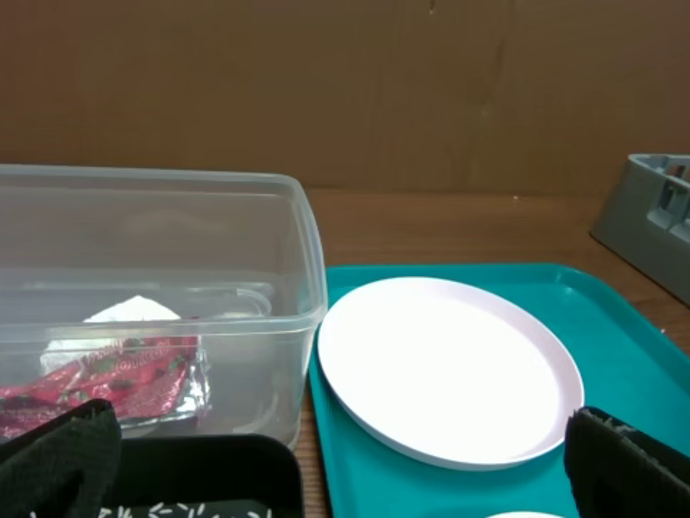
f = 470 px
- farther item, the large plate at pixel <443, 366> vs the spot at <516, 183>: spot at <516, 183>
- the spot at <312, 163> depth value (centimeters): 60.6
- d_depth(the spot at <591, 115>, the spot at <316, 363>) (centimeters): 29.8
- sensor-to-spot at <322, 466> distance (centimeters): 27.0
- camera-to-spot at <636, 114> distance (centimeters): 64.0
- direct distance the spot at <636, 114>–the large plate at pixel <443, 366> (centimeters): 52.3
